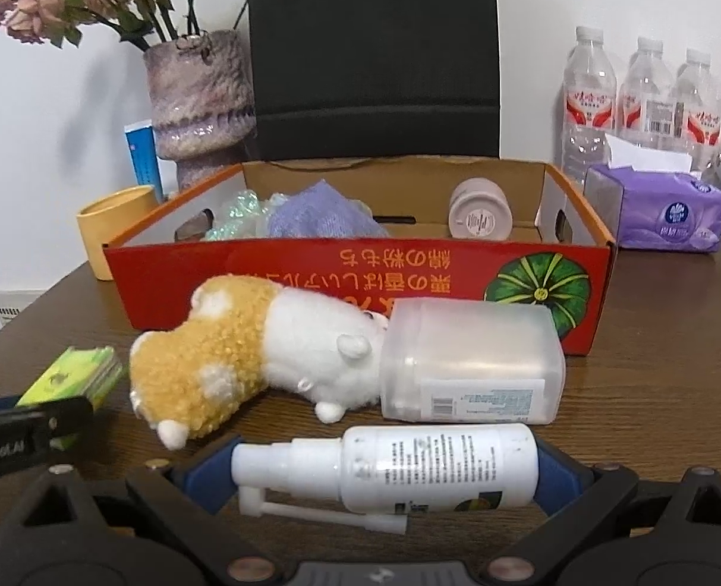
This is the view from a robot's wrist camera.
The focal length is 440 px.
The distance from the camera to the spot at pixel x=466, y=248 is 9 inches.
Along the camera's viewing axis, the spot at pixel x=639, y=502 is 3 inches out.
The spot at pixel x=518, y=490 has a depth from the camera of 4 inches.
